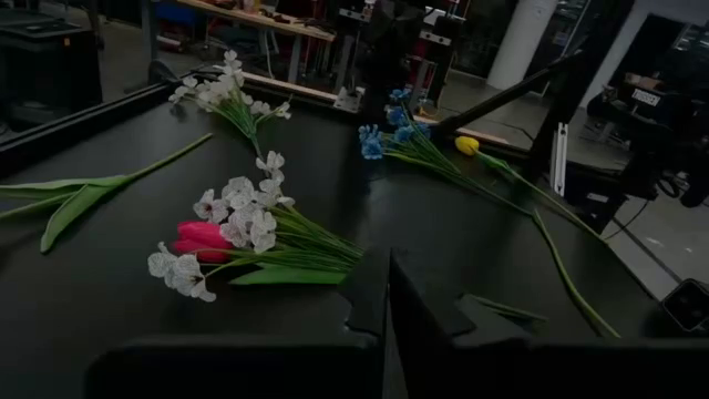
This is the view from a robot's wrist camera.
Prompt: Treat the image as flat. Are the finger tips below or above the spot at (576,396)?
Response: Above

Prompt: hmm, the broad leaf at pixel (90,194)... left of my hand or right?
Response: Left

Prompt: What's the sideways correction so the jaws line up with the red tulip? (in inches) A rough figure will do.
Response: Left by 6 inches

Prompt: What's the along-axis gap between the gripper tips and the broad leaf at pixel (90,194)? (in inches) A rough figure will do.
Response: 9 inches

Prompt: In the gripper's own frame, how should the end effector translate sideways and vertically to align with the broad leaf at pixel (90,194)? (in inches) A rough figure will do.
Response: Left by 10 inches; down by 2 inches

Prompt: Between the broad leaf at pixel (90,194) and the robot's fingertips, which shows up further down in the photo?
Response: The robot's fingertips

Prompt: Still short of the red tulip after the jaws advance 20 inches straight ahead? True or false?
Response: False

